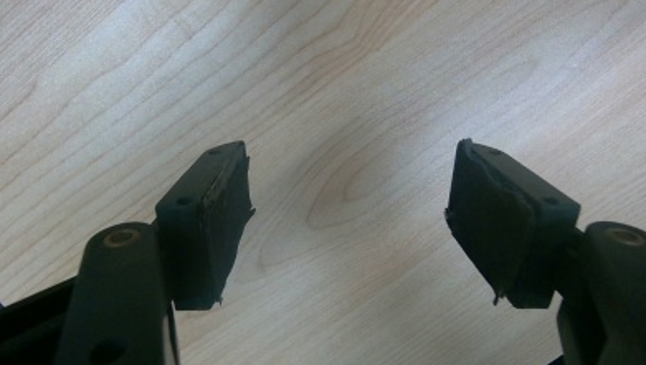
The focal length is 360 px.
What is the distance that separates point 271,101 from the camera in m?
0.16

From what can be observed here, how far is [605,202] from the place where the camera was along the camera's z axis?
0.17 metres

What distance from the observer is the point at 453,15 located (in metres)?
0.15

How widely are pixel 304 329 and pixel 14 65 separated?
183mm

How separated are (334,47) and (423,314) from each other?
134 millimetres

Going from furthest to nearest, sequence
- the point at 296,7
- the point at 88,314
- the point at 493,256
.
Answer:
the point at 296,7
the point at 493,256
the point at 88,314

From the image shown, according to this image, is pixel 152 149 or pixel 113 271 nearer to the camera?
pixel 113 271

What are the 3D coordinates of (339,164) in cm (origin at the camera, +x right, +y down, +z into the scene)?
(0.8, -0.8, 16.6)

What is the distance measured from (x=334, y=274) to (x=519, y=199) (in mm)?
112

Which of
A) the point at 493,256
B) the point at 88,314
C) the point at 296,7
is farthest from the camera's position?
the point at 296,7

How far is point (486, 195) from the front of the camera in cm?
8.9

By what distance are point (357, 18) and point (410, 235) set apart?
10.2 cm

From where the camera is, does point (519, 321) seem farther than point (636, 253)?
Yes

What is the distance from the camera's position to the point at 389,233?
17.0 centimetres

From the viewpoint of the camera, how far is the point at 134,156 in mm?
167

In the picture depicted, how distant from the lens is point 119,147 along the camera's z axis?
0.17m

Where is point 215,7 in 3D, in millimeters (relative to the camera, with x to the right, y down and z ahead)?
(-47, -77, 156)

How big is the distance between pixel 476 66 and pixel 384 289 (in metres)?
0.11

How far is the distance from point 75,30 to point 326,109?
118 mm

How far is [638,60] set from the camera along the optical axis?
0.513 ft

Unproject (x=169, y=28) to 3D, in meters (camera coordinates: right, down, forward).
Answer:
(-0.068, -0.069, 0.158)

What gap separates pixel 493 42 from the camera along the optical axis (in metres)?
0.16
